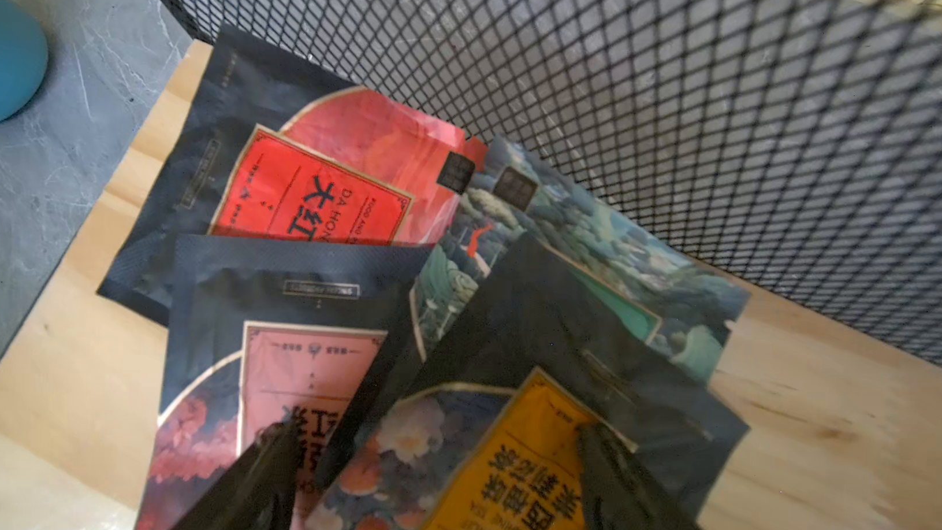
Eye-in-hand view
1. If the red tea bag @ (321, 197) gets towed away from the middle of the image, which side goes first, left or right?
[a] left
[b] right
[a]
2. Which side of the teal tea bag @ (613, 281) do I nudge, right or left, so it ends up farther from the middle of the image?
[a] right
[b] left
[b]
